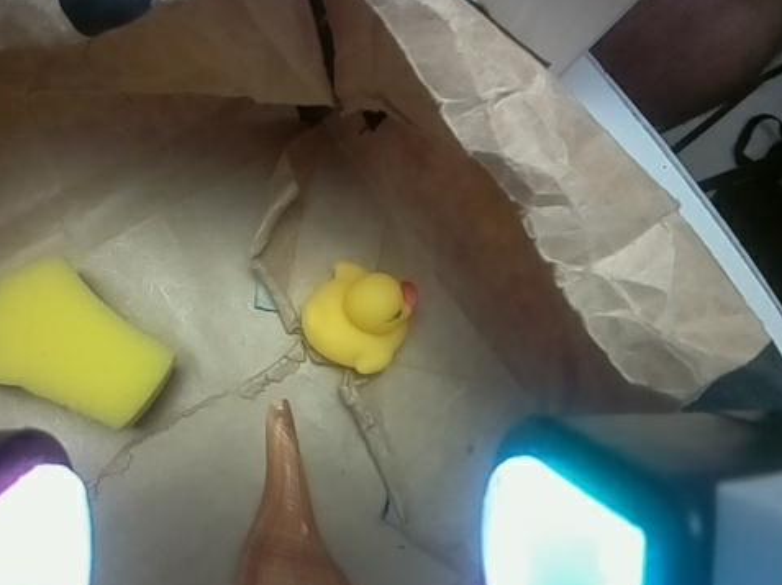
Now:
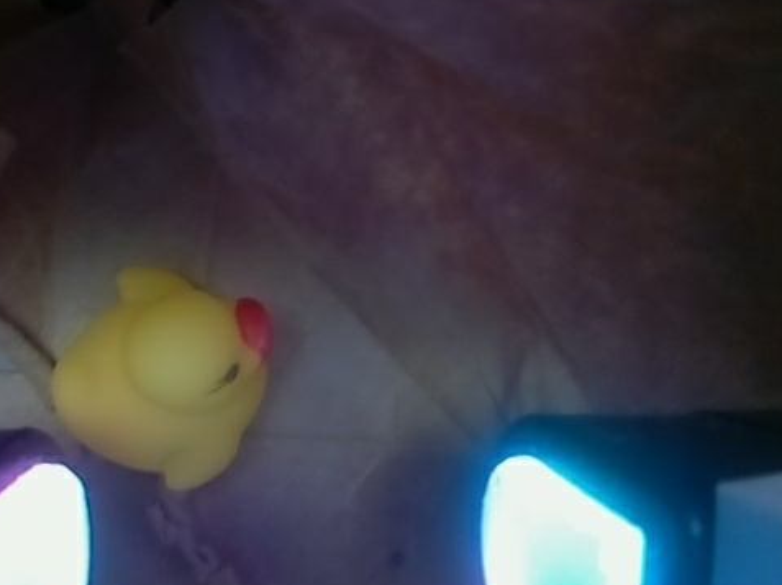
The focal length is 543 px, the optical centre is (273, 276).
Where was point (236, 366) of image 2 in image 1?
[401, 311]
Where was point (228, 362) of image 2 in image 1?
[398, 308]
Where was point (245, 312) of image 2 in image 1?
[406, 287]
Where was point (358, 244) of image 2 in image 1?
[463, 264]
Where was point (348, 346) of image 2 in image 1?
[452, 322]
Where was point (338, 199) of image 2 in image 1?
[454, 237]
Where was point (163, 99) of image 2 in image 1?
[359, 172]
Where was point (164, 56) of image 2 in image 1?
[363, 149]
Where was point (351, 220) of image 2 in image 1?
[461, 250]
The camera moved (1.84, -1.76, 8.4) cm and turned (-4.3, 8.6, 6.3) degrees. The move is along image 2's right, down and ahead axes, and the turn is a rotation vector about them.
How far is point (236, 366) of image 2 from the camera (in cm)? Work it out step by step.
Same point in image 1: (401, 311)
Lens distortion: small
With the camera's turn undone = (401, 311) rotated by (4.3, -8.6, -6.3) degrees = (318, 260)
Parallax in y = 260 − 366 = -106 px
Pixels from centre = 260 − 276 = -16 px
Depth = (focal length × move down − pixels from centre × move ahead) ÷ parallax = (543 × (-1.76) − (-16) × 8.4) ÷ (-106) = (-955.68 − (-134.4)) ÷ (-106) = -821.28 ÷ (-106) = 7.7 cm
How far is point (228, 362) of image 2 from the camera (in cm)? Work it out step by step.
Same point in image 1: (398, 308)
Lens distortion: small
With the camera's turn undone = (398, 308) rotated by (4.3, -8.6, -6.3) degrees = (315, 258)
Parallax in y = 258 − 362 = -104 px
Pixels from centre = 258 − 276 = -18 px
Depth = (focal length × move down − pixels from centre × move ahead) ÷ parallax = (543 × (-1.76) − (-18) × 8.4) ÷ (-104) = (-955.68 − (-151.2)) ÷ (-104) = -804.48 ÷ (-104) = 7.7 cm
